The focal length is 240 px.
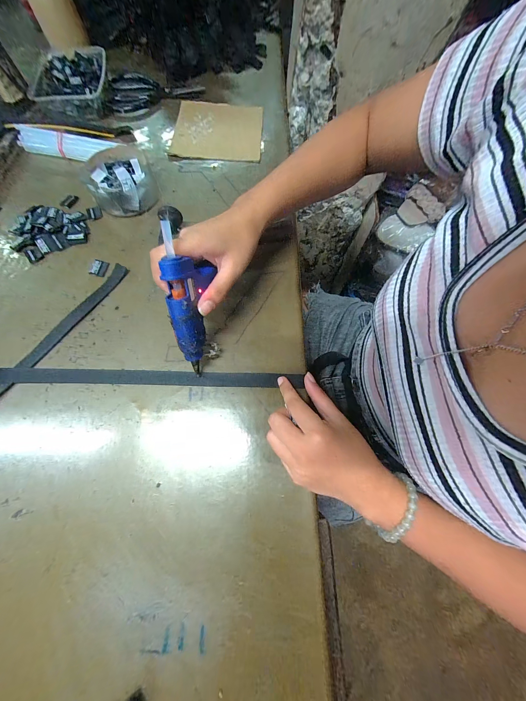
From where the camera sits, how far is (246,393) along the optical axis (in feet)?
0.891

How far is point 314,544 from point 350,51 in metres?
0.614

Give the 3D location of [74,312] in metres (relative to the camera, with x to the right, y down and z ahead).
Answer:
(-0.241, -0.048, 0.302)

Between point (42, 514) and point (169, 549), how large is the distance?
0.418 ft

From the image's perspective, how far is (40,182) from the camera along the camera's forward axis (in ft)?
1.271

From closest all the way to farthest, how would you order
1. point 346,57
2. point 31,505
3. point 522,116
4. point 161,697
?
point 522,116
point 161,697
point 31,505
point 346,57

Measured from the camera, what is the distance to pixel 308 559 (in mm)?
218

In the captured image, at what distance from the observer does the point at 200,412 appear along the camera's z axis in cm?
26.2

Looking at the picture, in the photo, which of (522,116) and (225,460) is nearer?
(522,116)

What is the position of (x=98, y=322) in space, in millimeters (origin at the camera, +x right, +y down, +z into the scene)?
(-207, -36, 297)

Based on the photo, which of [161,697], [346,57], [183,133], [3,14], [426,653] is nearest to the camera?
[161,697]

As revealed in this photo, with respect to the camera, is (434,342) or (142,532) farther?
(142,532)

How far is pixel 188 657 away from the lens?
19.3 cm

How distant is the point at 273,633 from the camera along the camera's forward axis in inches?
7.97

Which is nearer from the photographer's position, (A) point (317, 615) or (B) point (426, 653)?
(A) point (317, 615)

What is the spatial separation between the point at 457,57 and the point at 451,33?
25.4cm

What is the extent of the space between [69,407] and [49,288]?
0.169 m

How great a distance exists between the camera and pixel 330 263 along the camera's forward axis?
729 mm

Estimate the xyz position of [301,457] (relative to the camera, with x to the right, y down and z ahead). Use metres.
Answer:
(0.034, 0.094, 0.208)

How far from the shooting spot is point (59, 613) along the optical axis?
0.659 ft

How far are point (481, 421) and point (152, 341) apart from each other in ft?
1.033

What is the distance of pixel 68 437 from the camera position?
24.9 cm

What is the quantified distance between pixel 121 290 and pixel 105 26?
81.8 cm
